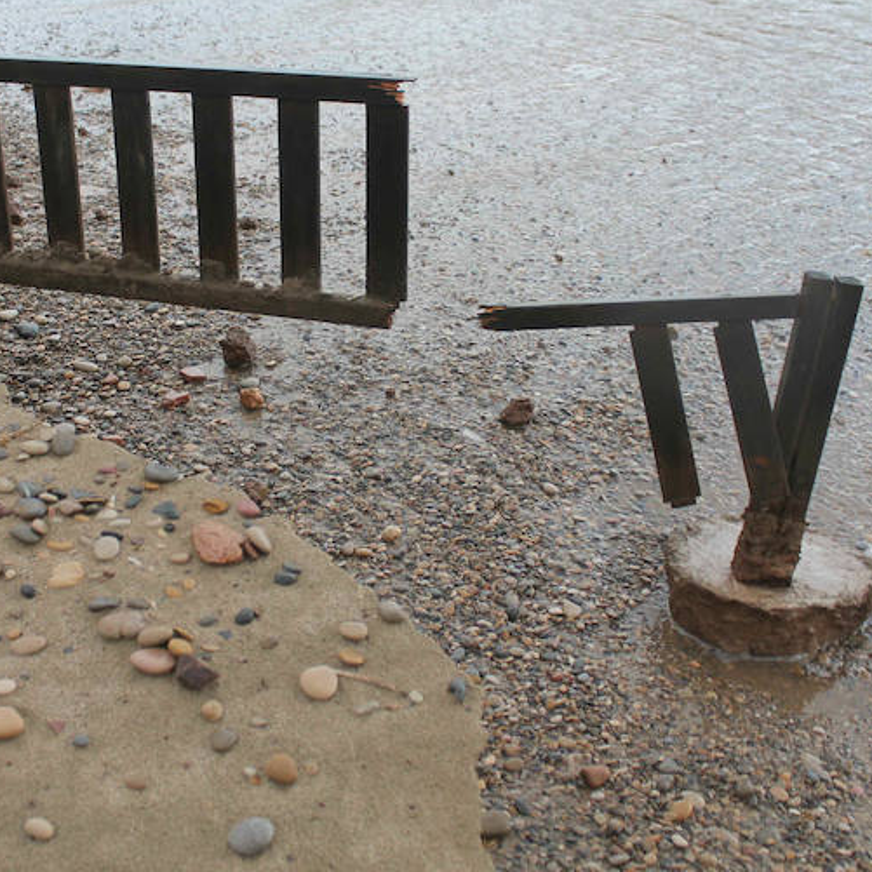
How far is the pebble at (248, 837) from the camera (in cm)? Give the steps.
Edge pixels: (227, 837), (275, 837)
Real size ≈ 9.3 cm
Size in pixels = 275 − 227 = 48 px
Focal length ≈ 1230 px
Depth = focal length × real size / size in pixels = 1230 × 9.3 / 48 = 238.3 cm
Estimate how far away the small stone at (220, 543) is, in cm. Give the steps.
Edge pixels: (190, 540), (243, 540)
Real size ≈ 14.2 cm
Size in pixels = 243 − 190 = 53 px
Depth = focal length × real size / size in pixels = 1230 × 14.2 / 53 = 329.5 cm
